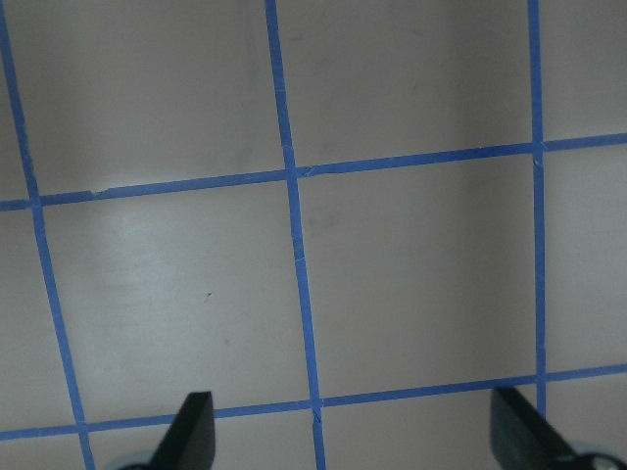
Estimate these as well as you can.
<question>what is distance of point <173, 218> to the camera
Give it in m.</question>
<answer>0.445 m.</answer>
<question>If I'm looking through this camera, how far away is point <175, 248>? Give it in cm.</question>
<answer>45.0 cm.</answer>
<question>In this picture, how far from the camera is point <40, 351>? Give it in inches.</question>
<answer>18.3 in.</answer>
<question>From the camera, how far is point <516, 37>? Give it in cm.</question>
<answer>42.5 cm.</answer>
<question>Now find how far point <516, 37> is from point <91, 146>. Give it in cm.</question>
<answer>41.3 cm.</answer>
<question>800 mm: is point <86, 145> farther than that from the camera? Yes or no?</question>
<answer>No.</answer>
